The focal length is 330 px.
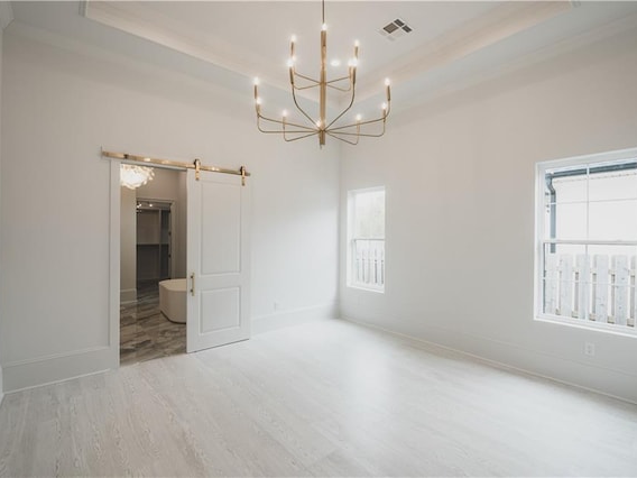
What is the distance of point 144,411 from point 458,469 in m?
2.35

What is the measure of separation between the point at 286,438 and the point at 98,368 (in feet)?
7.55

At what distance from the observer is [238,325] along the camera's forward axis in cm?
446

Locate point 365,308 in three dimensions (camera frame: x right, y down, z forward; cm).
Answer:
(74, 110, 529)

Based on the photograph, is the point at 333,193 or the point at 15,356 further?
the point at 333,193

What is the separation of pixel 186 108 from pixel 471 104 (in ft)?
11.2

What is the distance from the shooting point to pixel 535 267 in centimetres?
346

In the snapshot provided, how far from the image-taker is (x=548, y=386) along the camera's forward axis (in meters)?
3.12

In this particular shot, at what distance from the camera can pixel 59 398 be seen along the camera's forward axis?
2.89 m

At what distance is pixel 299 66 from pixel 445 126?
77.4 inches

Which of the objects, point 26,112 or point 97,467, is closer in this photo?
point 97,467

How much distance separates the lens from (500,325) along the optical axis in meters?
3.70

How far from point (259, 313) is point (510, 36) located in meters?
4.31

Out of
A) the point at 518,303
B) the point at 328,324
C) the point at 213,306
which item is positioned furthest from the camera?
the point at 328,324

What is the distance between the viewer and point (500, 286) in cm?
372

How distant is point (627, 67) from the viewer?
290cm

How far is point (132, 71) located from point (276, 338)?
3.62 meters

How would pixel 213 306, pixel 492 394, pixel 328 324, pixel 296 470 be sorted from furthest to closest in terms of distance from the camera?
pixel 328 324 > pixel 213 306 > pixel 492 394 > pixel 296 470

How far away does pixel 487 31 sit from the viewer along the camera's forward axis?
10.7 feet

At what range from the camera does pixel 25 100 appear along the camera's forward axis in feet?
10.0

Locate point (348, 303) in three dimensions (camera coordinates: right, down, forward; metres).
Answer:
(0.50, 1.08, 5.58)

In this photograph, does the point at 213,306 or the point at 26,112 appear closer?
the point at 26,112

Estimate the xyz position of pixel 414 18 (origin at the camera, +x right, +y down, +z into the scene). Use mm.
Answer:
(928, -2130, 3210)
